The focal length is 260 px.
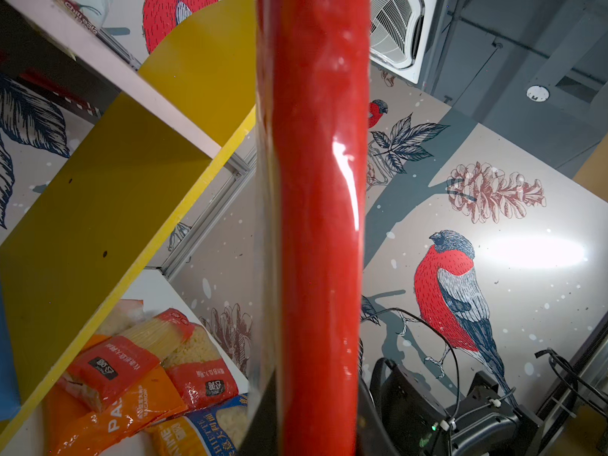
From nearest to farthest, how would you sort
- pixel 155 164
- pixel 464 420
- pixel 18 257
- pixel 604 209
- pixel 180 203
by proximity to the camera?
pixel 180 203, pixel 155 164, pixel 18 257, pixel 464 420, pixel 604 209

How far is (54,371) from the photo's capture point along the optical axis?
0.746ft

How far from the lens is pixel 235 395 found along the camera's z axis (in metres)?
0.574

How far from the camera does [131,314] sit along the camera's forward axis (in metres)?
0.531

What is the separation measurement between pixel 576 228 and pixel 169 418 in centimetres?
97.9

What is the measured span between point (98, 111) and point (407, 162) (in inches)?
27.83

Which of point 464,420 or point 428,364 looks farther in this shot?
point 428,364

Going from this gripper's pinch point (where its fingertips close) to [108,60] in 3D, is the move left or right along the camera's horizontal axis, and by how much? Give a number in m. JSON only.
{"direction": "left", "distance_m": 0.106}

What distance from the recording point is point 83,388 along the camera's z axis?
1.150ft

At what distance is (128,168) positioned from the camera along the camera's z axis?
26.4cm

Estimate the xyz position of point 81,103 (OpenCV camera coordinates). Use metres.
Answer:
(-0.285, -0.150, 0.337)

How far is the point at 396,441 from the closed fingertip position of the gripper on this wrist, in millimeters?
216

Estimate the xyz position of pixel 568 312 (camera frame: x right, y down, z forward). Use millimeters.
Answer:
(649, 194, 610)

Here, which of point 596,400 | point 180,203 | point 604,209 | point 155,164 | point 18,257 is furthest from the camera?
point 604,209

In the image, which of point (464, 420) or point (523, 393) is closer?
point (464, 420)

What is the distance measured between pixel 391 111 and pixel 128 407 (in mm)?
888

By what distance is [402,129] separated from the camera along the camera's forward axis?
30.18 inches

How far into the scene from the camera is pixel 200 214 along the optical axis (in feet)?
2.881

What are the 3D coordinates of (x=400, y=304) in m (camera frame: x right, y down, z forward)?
(0.268, 0.196, 0.703)

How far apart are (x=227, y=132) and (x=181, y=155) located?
5.1 centimetres

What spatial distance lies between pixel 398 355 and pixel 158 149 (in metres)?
0.709

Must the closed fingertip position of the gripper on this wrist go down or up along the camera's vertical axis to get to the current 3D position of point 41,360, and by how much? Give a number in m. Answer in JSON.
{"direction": "down", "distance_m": 0.057}

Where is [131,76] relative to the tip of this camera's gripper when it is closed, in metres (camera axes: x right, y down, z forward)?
(-0.101, -0.130, 0.053)

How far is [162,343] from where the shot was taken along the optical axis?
19.55 inches

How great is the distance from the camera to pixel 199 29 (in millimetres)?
285

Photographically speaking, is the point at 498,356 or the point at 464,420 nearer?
the point at 464,420

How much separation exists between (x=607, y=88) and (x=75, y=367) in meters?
2.544
